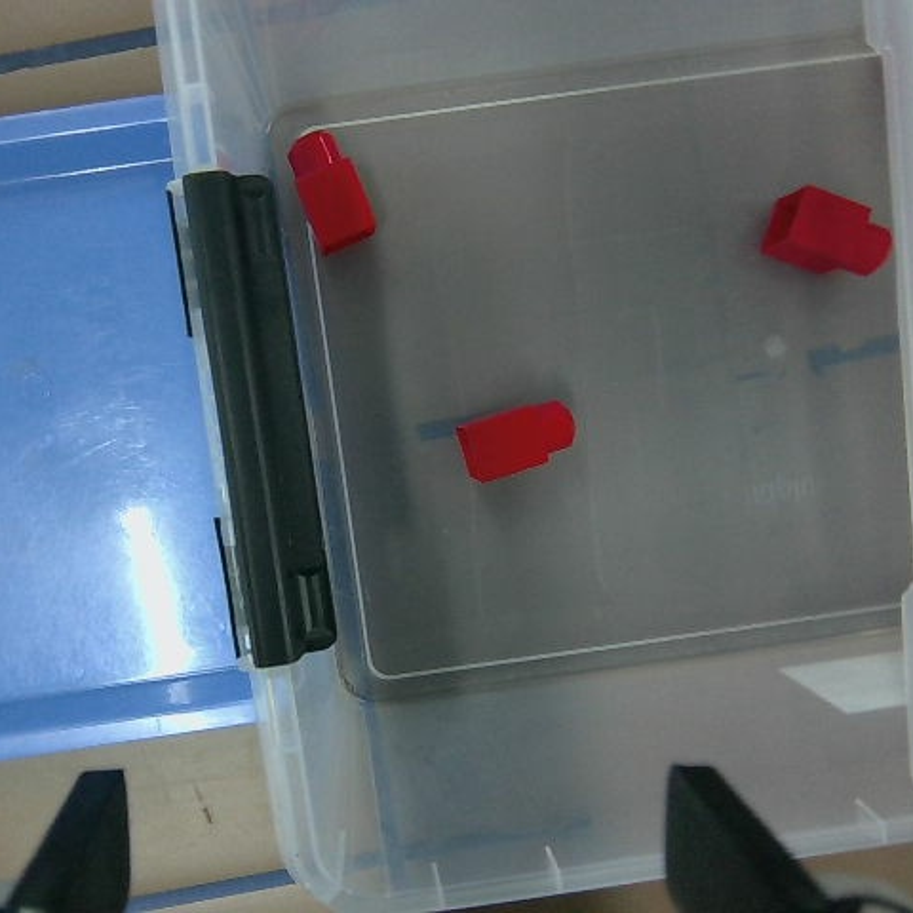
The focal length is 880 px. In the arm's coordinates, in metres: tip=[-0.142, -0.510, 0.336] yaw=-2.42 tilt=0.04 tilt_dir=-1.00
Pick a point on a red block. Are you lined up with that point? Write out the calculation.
Red block: at (508, 442)
Spot straight below the gripper: (352, 525)
Gap right in the picture ≈ 0.082 m
Gap up in the picture ≈ 0.048 m
Picture right, in the arm's axes = (cos(yaw), sin(yaw)) = (cos(-2.42), sin(-2.42)) = (-0.751, -0.661)
Picture up, in the arm's axes = (-sin(yaw), cos(yaw)) = (0.661, -0.751)
Move = gap right × picture right + gap up × picture up = 0.082 × (-0.751, -0.661) + 0.048 × (0.661, -0.751) = (-0.030, -0.090) m
Target = tip + move = (-0.142, -0.510) + (-0.030, -0.090) = (-0.172, -0.600) m
Distance to move = √((-0.030)² + (-0.090)²) = 0.095 m
Lined up (within 0.02 m)? 0.095 ≥ 0.02, so no
